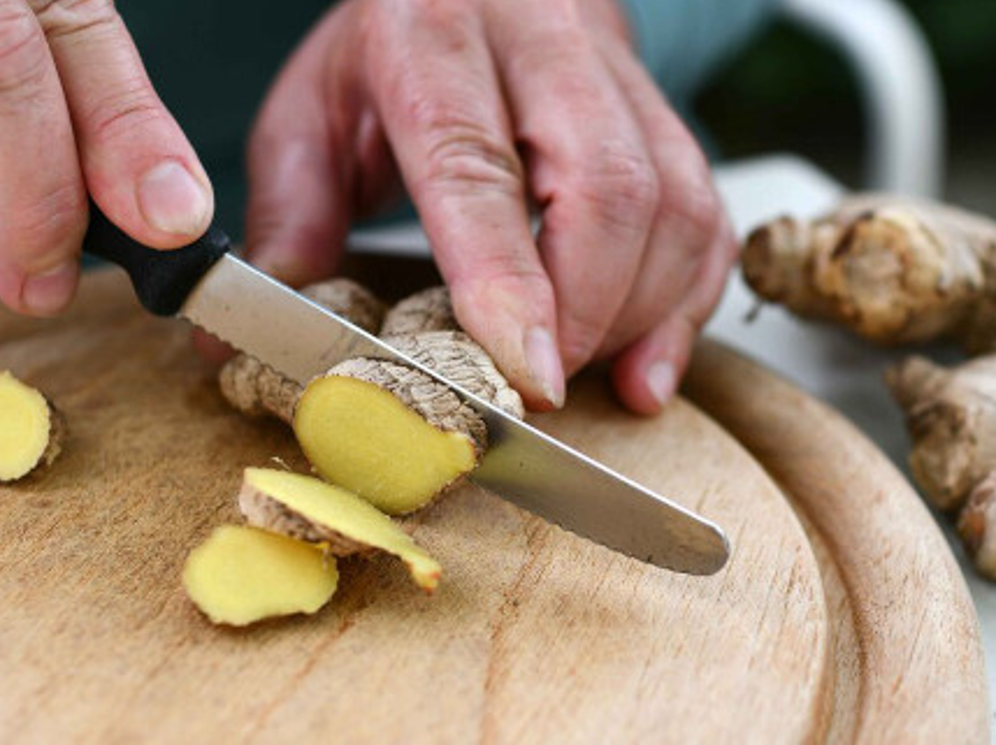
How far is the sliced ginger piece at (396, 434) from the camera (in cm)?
33.4
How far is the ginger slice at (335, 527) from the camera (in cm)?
31.7
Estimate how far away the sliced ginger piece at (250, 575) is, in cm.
31.8
